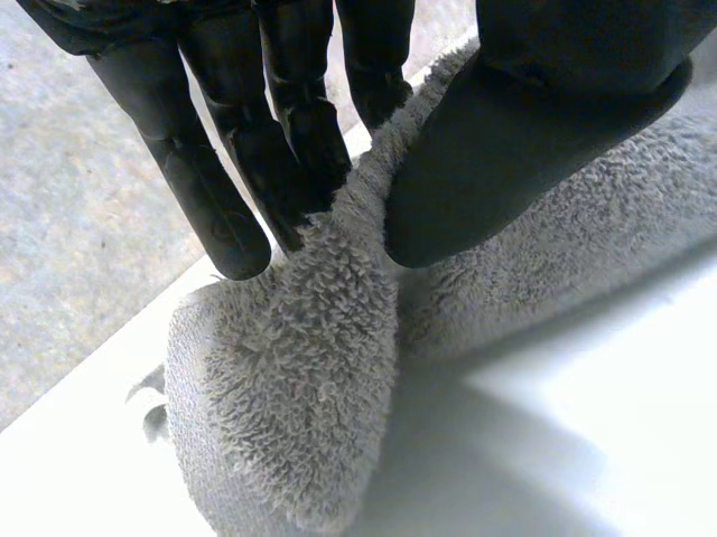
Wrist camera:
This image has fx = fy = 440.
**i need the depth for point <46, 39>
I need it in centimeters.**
About 53.0 cm.

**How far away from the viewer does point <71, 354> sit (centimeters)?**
About 58.1 cm.

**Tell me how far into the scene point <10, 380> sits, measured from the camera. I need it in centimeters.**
About 54.9 cm.

